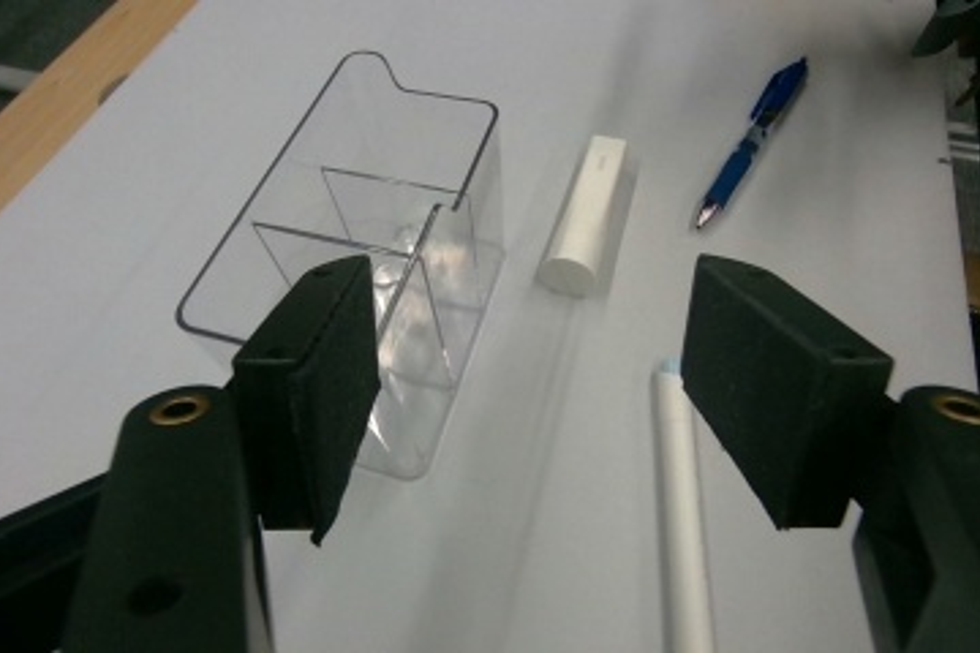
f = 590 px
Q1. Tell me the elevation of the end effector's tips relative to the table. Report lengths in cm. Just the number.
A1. 14.2

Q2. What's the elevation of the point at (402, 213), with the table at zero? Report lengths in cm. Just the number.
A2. 3.7

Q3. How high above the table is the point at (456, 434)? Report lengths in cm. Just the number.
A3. 0.0

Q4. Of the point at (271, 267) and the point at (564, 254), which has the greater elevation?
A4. point at (271, 267)

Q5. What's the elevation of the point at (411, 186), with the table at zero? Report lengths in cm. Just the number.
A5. 4.3

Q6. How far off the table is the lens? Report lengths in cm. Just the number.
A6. 24.0

